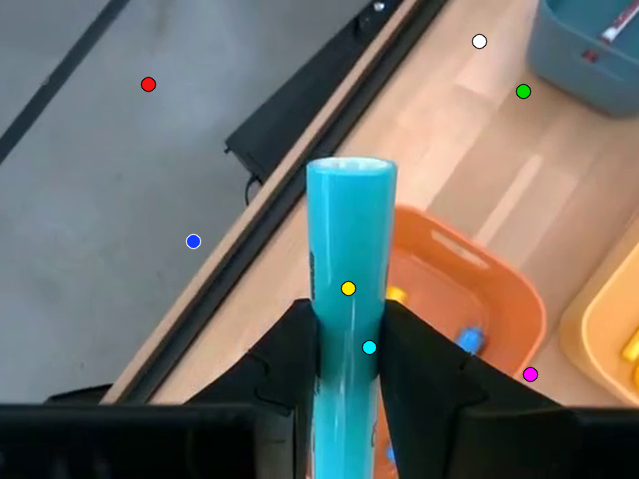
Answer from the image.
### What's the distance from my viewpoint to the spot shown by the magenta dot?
Approx. 35.0cm.

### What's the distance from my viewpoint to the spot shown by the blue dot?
Approx. 119.4cm.

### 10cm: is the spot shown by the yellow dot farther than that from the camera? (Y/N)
N.

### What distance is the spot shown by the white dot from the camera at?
Approx. 41.6cm.

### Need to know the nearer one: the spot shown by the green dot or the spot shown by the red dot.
The spot shown by the green dot.

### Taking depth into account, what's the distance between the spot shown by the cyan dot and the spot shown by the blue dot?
Approx. 116.2cm.

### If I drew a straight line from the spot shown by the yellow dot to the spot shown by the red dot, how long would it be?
Approx. 144.2cm.

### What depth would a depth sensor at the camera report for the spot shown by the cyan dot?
Approx. 9.0cm.

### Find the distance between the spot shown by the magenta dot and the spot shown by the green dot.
Approx. 25.2cm.

